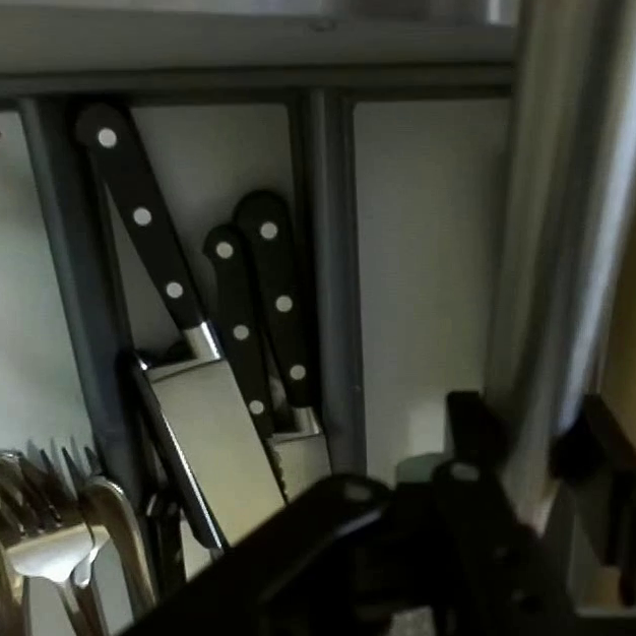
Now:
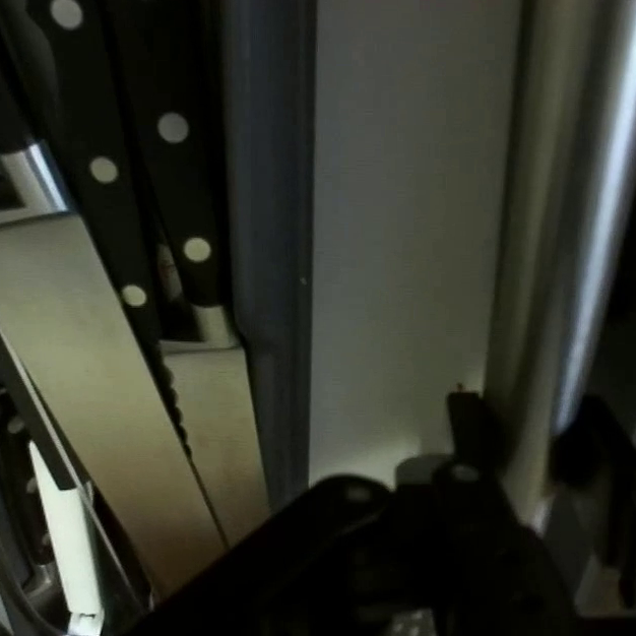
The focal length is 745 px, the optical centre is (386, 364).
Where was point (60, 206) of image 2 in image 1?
[216, 356]
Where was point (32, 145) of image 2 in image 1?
[202, 323]
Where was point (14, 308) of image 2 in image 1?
[183, 423]
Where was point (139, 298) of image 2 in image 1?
[260, 408]
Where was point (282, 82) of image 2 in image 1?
[345, 272]
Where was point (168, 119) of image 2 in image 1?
[281, 299]
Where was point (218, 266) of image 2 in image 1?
[309, 381]
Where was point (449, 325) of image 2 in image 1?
hidden
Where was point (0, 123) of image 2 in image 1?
[185, 312]
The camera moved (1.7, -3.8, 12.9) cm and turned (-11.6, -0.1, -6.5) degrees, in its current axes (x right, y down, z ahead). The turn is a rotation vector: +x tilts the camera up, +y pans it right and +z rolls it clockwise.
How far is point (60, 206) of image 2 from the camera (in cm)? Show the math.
In image 1: (216, 356)
Lens distortion: small
Without the rotation = (216, 356) rotated by (11.6, 0.1, 6.5) degrees = (224, 183)
Disparity in x = 224 − 60 = 164 px
Pixels from centre = 224 − 386 = -162 px
Depth = (focal length × move right − pixels from centre × move ahead) / disparity = (745 × 1.7 − (-162) × 12.9) / 164 = (1266.5 − (-2089.8)) / 164 = 3356.3 / 164 = 20.5 cm
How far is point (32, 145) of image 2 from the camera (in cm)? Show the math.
In image 1: (202, 323)
Lens distortion: small
Without the rotation = (202, 323) rotated by (11.6, 0.1, 6.5) degrees = (212, 147)
Disparity in x = 212 − 32 = 180 px
Pixels from centre = 212 − 386 = -174 px
Depth = (focal length × move right − pixels from centre × move ahead) / disparity = (745 × 1.7 − (-174) × 12.9) / 180 = (1266.5 − (-2244.6)) / 180 = 3511.1 / 180 = 19.5 cm
